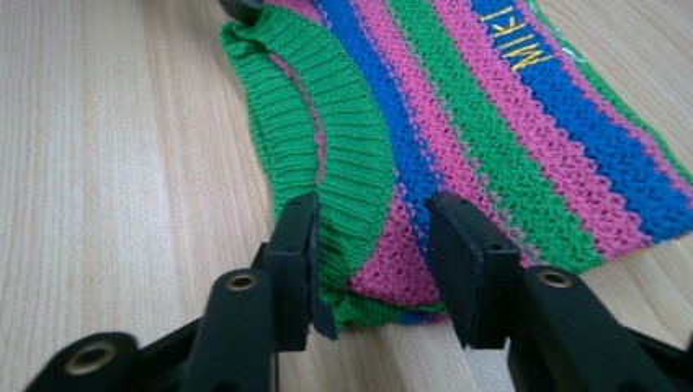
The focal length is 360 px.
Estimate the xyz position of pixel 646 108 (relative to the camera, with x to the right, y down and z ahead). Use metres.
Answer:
(0.137, -0.040, 0.161)

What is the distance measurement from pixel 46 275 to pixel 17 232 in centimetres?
2.0

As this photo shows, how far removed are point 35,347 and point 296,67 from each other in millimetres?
124

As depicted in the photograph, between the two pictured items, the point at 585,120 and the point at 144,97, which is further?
the point at 144,97

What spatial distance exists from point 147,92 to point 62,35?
0.06 m

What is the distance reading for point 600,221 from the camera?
0.10 m

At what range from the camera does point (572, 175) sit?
0.11m

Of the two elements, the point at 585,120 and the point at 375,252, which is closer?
the point at 375,252

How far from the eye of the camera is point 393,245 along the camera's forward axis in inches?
3.62

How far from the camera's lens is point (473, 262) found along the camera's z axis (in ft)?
0.22

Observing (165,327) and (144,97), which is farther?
(144,97)

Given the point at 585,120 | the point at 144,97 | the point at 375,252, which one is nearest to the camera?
the point at 375,252

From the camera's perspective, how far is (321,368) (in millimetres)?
103

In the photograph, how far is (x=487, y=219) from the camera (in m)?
0.08

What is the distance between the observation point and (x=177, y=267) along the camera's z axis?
11.4 cm

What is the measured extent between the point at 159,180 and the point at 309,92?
6.4 cm

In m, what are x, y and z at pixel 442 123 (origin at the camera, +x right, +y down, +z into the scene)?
(0.033, -0.025, 0.123)

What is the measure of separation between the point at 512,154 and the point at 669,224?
0.145 ft

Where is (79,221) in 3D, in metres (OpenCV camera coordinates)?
(-0.090, 0.009, 0.120)

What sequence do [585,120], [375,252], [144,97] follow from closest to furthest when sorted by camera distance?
[375,252] < [585,120] < [144,97]

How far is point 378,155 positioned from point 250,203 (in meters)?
0.05

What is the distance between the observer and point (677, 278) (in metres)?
0.12

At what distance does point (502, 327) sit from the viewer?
7.0 centimetres
